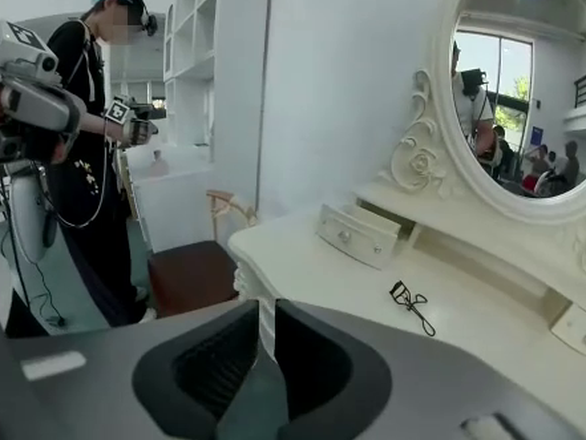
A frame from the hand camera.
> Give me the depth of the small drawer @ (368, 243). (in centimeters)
Close to 36.2 centimeters.
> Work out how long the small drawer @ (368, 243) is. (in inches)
6.6 inches, roughly.
